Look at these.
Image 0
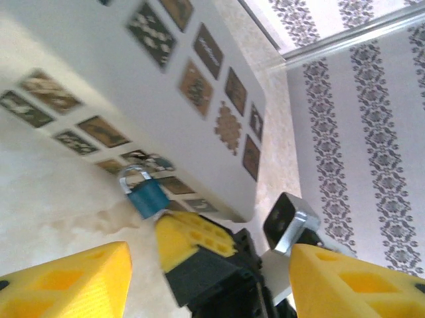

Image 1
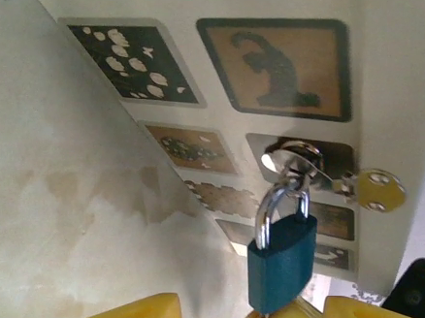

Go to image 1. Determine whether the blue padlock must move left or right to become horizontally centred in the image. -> left
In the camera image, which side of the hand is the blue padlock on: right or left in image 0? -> left
